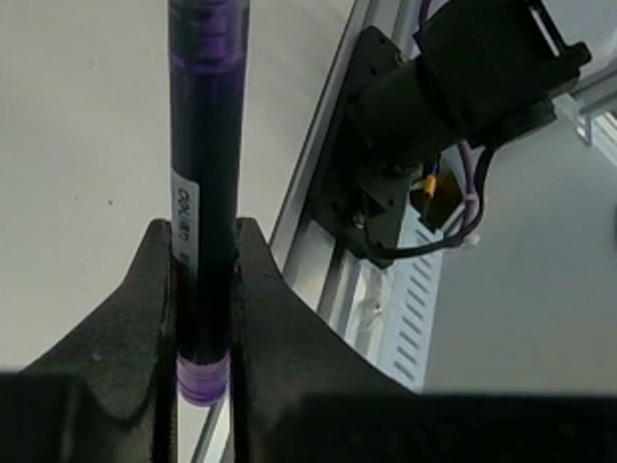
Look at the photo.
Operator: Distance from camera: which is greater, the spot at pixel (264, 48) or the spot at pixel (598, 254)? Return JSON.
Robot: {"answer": "spot at pixel (598, 254)"}
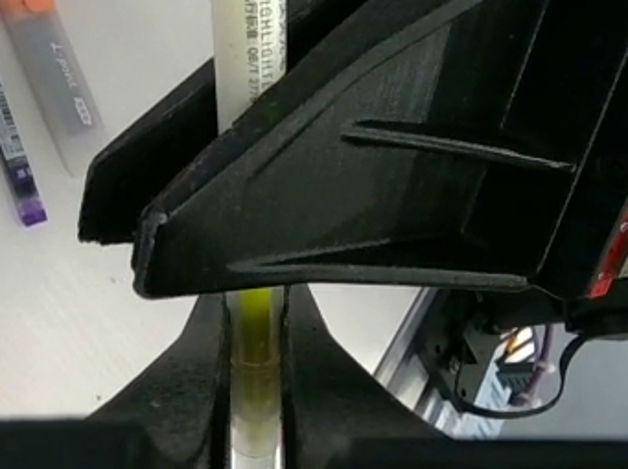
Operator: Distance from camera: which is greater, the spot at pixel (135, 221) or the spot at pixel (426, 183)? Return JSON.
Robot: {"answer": "spot at pixel (426, 183)"}
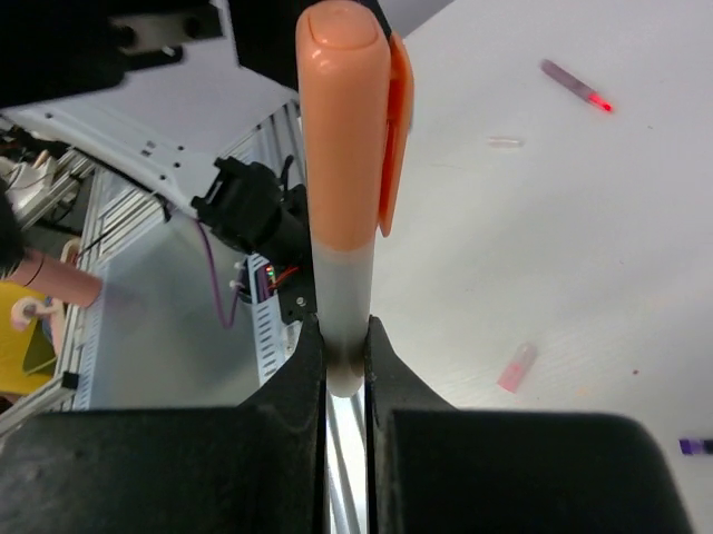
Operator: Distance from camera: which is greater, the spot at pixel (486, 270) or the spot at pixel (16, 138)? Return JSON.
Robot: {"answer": "spot at pixel (16, 138)"}
